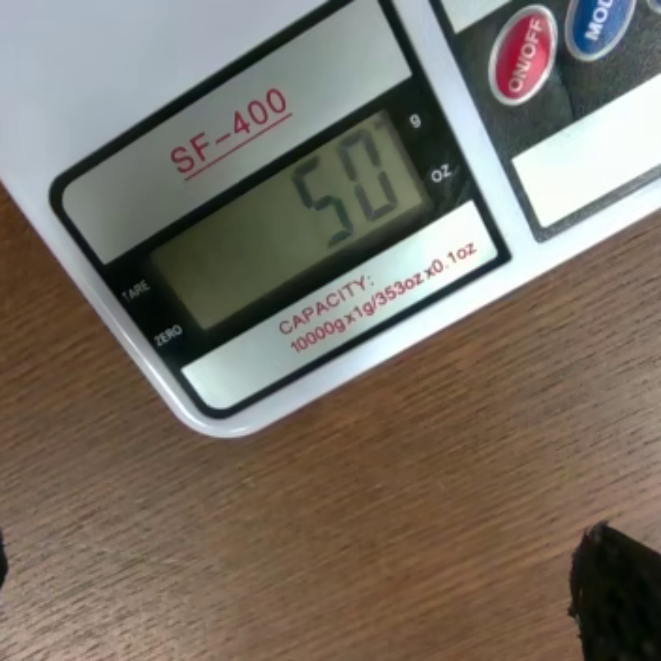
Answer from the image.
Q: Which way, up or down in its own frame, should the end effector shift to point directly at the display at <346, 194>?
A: Up
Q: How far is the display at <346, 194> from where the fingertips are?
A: 6.3 cm
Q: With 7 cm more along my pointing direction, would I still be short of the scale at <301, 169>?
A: Nope
